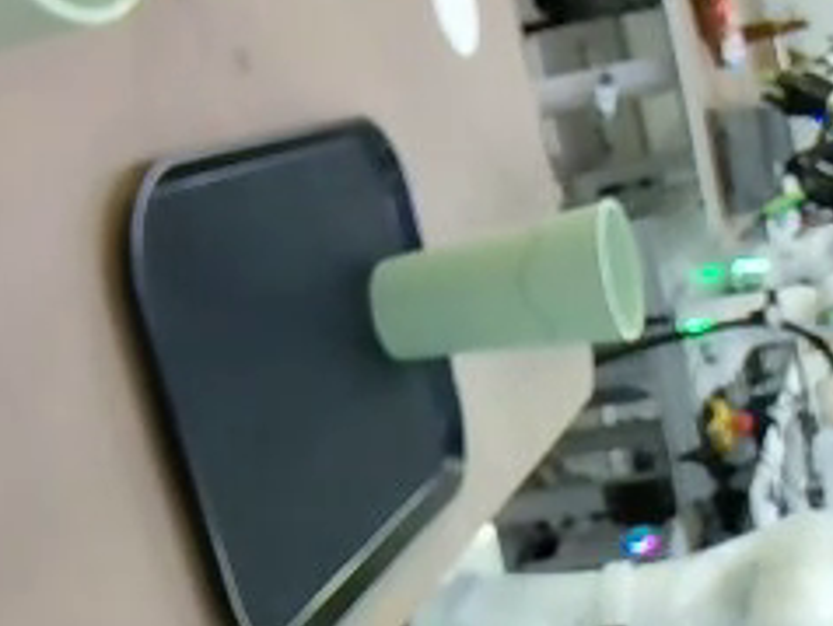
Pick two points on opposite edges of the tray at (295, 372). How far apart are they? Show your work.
Physical size ≈ 26.1 cm
Opposite edges: (245, 147), (354, 600)
Apparent size = sqrt((354 - 245)^2 + (600 - 147)^2) = 466 px
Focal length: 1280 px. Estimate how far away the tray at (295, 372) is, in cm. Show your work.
Distance from the camera = focal length * physical size / apparent size = 1280 * 26.1 / 466 = 71.7 cm
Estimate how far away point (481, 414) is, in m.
0.97
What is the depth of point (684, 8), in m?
2.30
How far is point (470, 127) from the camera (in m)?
1.04
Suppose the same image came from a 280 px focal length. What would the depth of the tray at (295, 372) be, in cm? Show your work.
Distance from the camera = focal length * physical size / apparent size = 280 * 26.1 / 466 = 15.7 cm
